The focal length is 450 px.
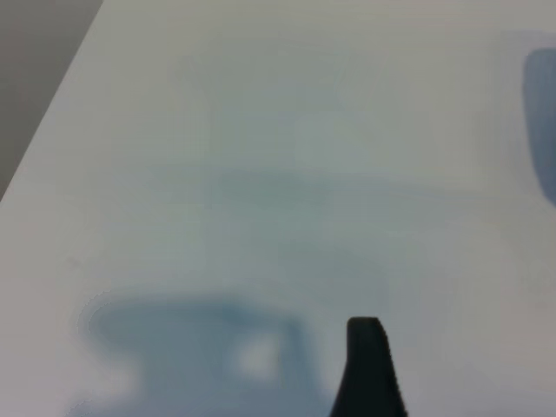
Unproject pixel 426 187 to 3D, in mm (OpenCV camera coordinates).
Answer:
(118, -8, 374)

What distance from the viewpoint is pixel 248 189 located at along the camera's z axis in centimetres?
36.9

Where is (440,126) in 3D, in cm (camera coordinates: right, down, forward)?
(14.3, -6.4, 40.9)

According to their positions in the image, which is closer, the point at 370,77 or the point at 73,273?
the point at 73,273

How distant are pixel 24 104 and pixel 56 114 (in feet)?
0.776

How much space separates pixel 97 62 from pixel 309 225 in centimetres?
26.8

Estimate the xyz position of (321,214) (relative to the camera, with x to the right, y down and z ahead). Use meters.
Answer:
(0.031, 0.014, 0.358)

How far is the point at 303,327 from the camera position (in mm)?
311

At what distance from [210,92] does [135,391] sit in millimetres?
263

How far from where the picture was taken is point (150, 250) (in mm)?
339

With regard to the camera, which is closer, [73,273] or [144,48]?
[73,273]

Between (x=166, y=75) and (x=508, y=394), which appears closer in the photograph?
(x=508, y=394)

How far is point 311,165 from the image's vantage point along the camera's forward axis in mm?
383

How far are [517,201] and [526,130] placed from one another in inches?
3.18

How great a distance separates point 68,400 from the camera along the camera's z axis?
0.930ft

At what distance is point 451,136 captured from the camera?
1.321ft

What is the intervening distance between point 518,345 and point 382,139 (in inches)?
7.54

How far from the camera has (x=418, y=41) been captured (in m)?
0.469

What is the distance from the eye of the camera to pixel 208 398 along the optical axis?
286 millimetres

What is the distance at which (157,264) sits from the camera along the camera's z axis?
333 millimetres

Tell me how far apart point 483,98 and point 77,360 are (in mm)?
404
